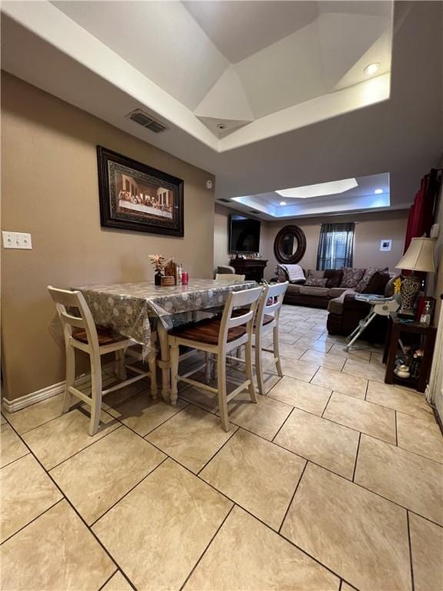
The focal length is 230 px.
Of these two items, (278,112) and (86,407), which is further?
(278,112)

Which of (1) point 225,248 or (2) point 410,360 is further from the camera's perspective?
(1) point 225,248

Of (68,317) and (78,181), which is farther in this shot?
(78,181)

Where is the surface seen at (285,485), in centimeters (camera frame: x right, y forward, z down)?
(31, 110, 91)

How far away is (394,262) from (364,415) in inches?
208

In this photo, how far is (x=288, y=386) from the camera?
1.97 m

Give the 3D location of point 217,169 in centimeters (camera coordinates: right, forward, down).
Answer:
(-6, 300, -165)

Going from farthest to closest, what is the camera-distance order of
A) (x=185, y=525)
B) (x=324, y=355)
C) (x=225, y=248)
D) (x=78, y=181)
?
(x=225, y=248) → (x=324, y=355) → (x=78, y=181) → (x=185, y=525)

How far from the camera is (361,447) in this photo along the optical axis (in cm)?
134

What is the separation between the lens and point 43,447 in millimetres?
1301

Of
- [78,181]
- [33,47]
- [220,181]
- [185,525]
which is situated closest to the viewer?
[185,525]

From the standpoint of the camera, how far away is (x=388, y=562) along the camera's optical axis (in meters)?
0.83

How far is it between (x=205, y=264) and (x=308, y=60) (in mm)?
2163

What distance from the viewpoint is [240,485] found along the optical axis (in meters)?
1.10

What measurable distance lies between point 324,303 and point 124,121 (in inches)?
191

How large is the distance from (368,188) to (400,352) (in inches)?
147

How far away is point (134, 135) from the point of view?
2146 millimetres

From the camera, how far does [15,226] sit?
5.04 feet

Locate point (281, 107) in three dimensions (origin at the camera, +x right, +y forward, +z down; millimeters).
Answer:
(537, 2062, -1693)

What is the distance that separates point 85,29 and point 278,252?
6240 mm

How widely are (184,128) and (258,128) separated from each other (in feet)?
2.36

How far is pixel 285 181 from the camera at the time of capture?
3.48 meters

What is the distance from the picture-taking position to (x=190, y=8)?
1484 millimetres
